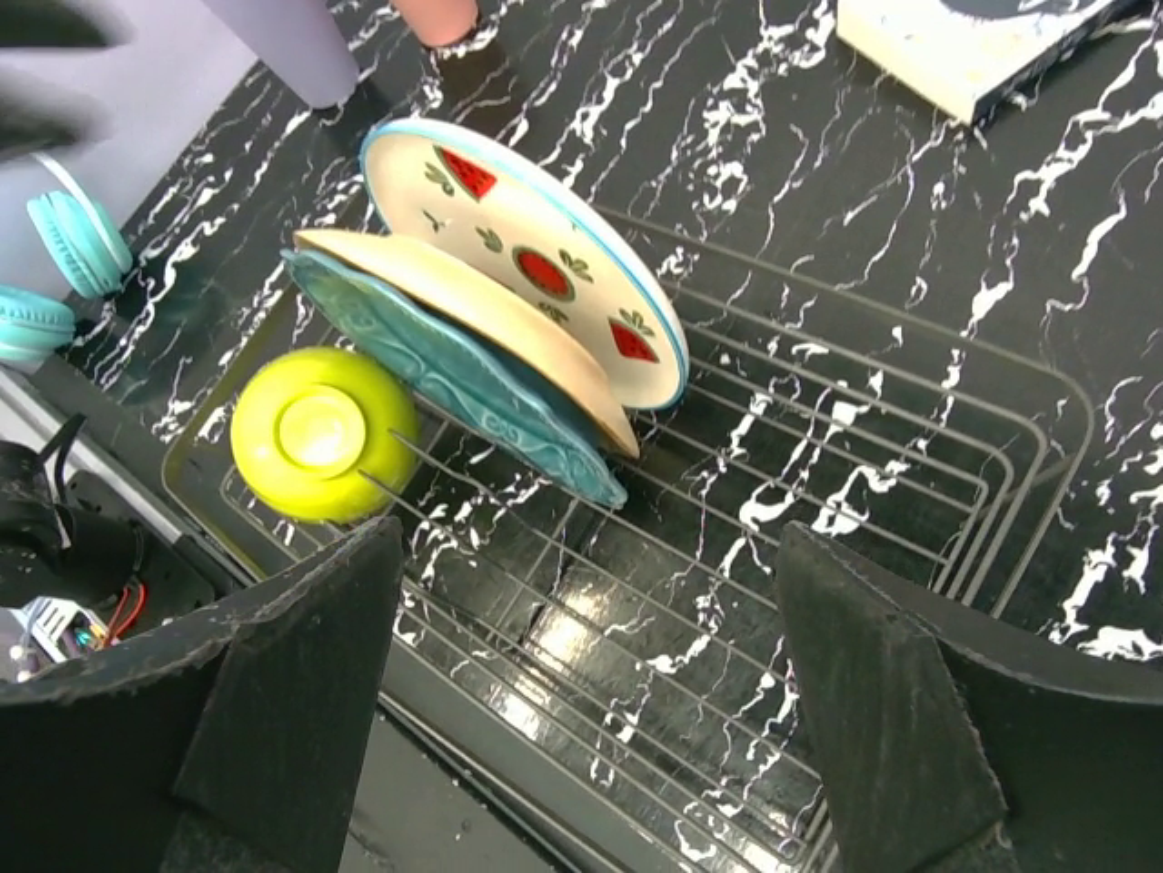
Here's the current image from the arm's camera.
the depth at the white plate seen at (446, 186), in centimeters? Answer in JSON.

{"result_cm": 36.1}

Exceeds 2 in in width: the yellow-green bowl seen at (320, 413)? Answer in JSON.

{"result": true}

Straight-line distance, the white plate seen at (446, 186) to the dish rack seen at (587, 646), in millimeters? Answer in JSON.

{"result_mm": 262}

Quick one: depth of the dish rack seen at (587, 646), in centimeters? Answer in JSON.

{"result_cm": 41.0}

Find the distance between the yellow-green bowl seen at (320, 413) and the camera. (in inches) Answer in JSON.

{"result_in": 15.4}

